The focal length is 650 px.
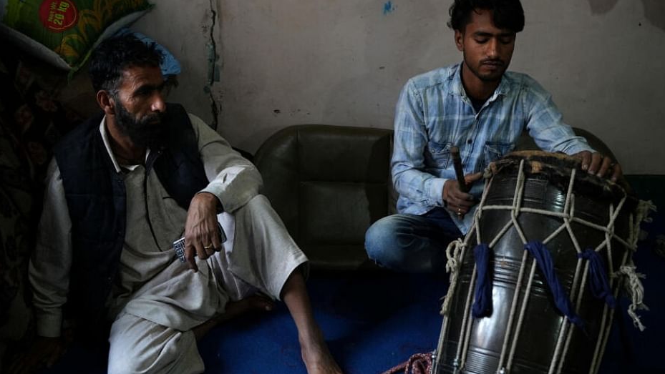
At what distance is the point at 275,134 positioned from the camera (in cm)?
273

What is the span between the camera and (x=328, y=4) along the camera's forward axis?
9.04ft

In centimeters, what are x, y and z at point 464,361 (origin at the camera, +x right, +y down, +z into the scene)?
(32, 42, 156)

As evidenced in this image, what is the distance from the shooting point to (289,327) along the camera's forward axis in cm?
218

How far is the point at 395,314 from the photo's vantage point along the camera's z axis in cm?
228

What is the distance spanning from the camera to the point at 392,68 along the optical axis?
2.86 meters

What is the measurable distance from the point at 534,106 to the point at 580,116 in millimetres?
1013

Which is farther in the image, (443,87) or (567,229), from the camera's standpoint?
(443,87)

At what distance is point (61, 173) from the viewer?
194 cm

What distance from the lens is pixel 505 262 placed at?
156cm

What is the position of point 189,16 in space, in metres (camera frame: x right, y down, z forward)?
(-0.59, -0.71, 2.72)

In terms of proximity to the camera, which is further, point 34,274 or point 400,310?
point 400,310

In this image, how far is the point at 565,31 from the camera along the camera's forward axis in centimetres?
288

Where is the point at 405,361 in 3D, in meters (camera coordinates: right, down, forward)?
(0.23, 0.54, 2.01)

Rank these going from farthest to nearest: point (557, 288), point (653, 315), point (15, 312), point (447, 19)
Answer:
point (447, 19) > point (653, 315) > point (15, 312) > point (557, 288)

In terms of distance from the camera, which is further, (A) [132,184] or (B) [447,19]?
(B) [447,19]

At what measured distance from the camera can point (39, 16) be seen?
2266mm

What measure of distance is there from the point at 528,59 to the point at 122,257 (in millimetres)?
1922

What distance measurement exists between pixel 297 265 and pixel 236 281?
0.26m

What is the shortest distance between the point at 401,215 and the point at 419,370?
1.72 feet

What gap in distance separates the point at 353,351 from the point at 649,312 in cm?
108

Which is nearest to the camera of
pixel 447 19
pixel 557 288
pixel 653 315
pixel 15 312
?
pixel 557 288

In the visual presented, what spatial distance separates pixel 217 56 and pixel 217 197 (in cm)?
106
